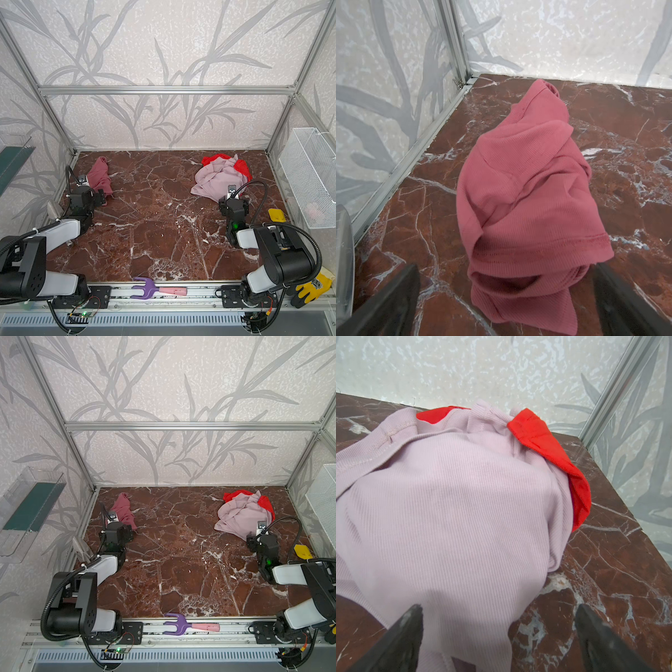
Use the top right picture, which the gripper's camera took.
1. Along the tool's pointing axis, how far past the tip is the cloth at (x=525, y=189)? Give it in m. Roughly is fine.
Roughly 0.10m ahead of the tips.
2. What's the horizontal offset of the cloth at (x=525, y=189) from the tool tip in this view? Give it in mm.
Roughly 19mm to the right.
